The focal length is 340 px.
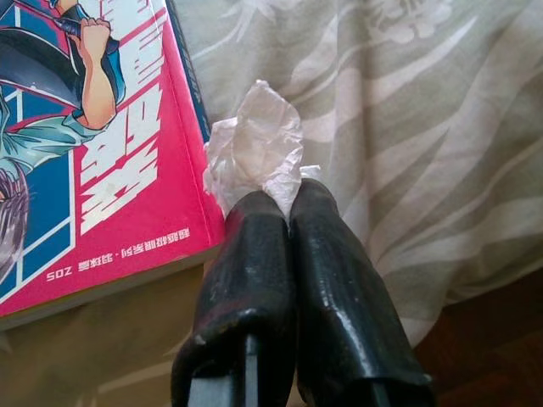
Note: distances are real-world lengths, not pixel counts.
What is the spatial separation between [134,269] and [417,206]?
0.298 ft

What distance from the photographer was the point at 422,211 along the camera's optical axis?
4.37 inches

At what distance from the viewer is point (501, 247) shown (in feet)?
0.370

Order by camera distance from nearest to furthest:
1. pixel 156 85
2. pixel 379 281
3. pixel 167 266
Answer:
pixel 379 281 < pixel 167 266 < pixel 156 85

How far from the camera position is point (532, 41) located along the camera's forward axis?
0.119m

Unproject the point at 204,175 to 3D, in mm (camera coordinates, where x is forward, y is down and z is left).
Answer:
(105, -7, 20)

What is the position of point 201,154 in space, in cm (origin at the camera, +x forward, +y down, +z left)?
(10.7, -1.3, 2.2)

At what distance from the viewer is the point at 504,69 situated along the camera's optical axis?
0.116m

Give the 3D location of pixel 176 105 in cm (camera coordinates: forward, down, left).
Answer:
(11.6, -3.1, 3.2)

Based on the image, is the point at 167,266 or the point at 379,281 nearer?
the point at 379,281

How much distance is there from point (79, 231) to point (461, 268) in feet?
0.411

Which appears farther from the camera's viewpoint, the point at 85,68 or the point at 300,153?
the point at 85,68

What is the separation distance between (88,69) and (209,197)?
2.99 inches

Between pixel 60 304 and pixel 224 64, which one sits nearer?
pixel 60 304

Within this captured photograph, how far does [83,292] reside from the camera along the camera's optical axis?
10.4cm

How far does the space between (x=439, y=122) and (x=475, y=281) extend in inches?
2.19

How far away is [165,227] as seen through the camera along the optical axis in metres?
0.101

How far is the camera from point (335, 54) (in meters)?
0.127

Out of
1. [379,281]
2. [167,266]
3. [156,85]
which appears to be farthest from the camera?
[156,85]

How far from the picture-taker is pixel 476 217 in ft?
0.363

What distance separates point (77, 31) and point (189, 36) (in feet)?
0.146

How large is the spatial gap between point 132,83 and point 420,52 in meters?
0.106

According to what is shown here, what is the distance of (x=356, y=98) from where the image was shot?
11.8cm
